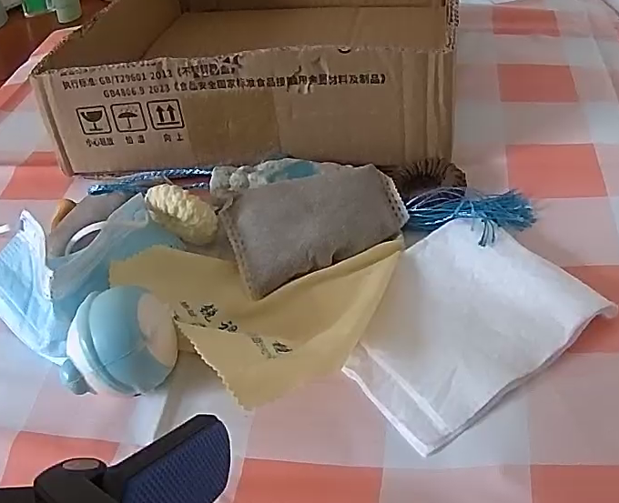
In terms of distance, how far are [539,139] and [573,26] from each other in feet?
0.634

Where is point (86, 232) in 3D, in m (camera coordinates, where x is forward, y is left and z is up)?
(0.309, 0.106, 0.009)

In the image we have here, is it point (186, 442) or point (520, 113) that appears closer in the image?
point (186, 442)

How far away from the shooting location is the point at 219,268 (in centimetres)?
33.2

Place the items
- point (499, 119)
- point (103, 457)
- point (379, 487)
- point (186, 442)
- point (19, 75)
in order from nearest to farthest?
point (186, 442) → point (379, 487) → point (103, 457) → point (499, 119) → point (19, 75)

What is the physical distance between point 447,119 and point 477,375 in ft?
0.505

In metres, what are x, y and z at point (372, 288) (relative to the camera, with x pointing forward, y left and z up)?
(0.305, -0.028, -0.017)

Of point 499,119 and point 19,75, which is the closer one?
point 499,119

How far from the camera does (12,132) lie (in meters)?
0.488

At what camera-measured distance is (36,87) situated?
1.232ft

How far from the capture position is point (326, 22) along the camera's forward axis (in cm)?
53.6

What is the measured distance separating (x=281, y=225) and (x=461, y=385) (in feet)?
0.390

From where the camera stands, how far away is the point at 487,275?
30.0 centimetres

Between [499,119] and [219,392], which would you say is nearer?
[219,392]

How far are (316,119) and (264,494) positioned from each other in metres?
0.205

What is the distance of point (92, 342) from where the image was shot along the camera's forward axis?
0.852ft

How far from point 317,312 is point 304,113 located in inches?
4.69

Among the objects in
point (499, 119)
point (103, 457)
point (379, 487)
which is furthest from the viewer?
point (499, 119)

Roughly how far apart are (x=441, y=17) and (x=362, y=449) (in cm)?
39.3

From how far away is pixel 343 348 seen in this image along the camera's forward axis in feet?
0.932

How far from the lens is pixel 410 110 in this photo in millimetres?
354

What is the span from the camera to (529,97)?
0.435 meters

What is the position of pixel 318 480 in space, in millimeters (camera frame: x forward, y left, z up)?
(245, -1, -85)
